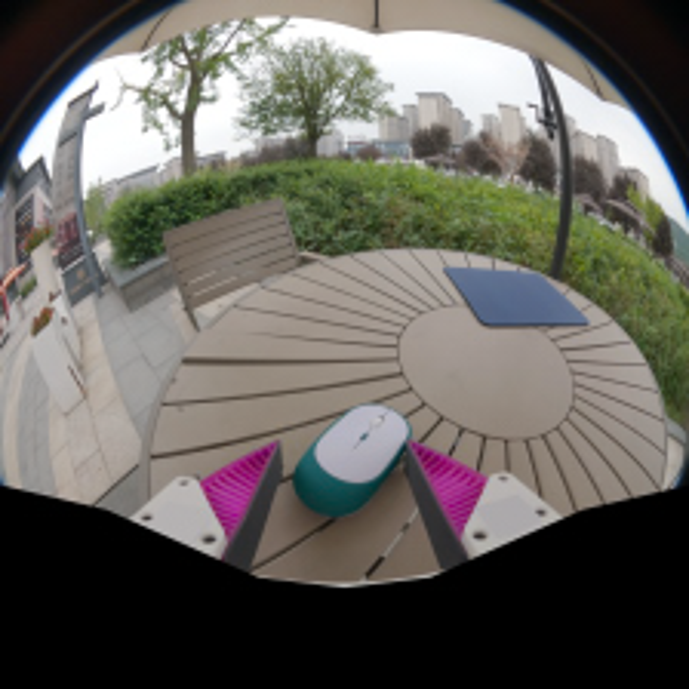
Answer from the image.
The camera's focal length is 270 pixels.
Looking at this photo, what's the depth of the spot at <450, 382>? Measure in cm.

26 cm

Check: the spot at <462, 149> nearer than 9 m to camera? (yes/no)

yes

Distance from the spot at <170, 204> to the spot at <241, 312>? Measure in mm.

2950 mm

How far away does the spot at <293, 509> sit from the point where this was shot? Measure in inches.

6 in

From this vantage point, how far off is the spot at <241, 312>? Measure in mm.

389 mm

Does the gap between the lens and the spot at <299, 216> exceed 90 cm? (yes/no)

yes

